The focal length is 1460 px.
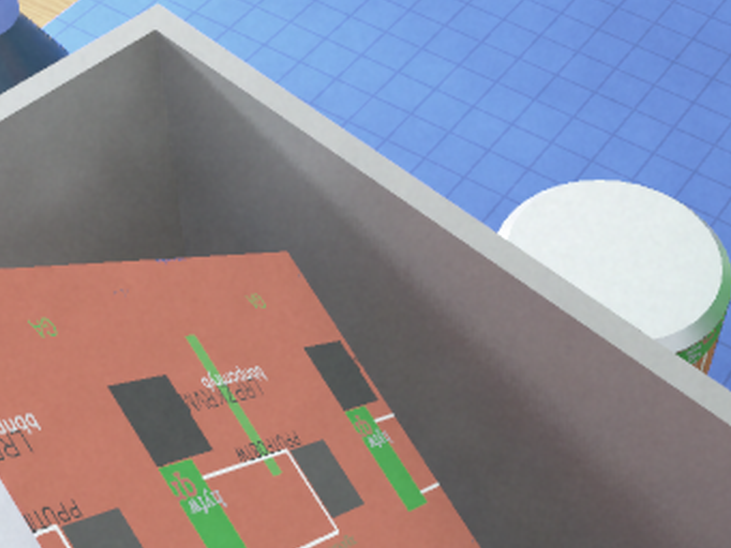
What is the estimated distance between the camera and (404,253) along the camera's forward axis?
1.267ft

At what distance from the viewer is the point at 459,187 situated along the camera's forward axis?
614 mm

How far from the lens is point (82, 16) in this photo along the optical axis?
68.5 centimetres

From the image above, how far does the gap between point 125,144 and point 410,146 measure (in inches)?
8.56

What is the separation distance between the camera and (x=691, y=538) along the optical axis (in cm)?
36.3

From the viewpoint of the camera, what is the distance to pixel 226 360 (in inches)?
12.52

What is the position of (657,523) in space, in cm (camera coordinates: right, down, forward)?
(7.5, 6.4, 37.1)

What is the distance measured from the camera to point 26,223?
419mm

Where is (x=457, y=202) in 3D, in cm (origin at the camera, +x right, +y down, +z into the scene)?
(3.8, -3.0, 60.8)

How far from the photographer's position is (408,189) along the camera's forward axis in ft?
1.229

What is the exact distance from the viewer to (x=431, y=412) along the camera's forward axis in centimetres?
42.5

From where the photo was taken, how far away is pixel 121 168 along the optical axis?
1.433ft

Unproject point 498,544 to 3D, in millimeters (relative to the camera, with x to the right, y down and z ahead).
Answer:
(40, 83, 442)
